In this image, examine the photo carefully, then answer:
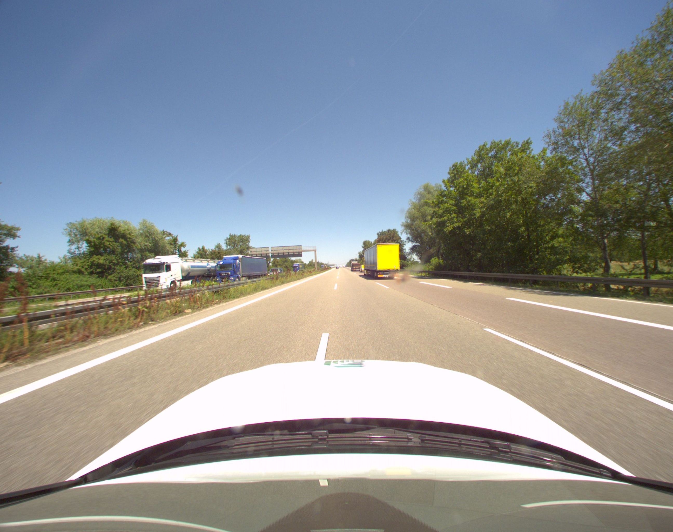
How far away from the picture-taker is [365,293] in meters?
14.2

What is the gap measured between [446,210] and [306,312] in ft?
73.5

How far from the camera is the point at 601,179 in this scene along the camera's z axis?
490 inches

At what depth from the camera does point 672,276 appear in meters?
10.5

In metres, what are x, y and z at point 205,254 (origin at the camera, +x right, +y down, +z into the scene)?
(-29.34, -2.07, 54.44)

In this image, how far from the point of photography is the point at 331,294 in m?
14.4

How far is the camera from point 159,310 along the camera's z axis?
8.78 m

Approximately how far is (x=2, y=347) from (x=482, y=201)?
26635 millimetres

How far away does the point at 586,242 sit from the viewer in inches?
690

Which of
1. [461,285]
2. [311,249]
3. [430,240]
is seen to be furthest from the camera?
[311,249]

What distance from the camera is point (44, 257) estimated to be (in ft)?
84.7

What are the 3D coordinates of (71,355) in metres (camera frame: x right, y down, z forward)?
(-5.11, 1.70, 4.76)

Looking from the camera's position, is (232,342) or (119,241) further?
(119,241)

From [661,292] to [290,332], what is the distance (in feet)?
57.0

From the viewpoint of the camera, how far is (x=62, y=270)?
29979 mm

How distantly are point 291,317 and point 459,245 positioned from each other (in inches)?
977

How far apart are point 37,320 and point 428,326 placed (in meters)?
9.00

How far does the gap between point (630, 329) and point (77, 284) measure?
42.3 metres

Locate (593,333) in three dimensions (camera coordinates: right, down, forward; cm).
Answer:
(526, 143, 526)

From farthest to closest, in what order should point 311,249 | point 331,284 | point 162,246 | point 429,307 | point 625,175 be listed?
point 311,249 > point 162,246 > point 331,284 > point 625,175 > point 429,307

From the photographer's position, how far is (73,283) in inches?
1097

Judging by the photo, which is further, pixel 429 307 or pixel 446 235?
pixel 446 235

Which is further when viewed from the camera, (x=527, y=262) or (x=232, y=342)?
(x=527, y=262)
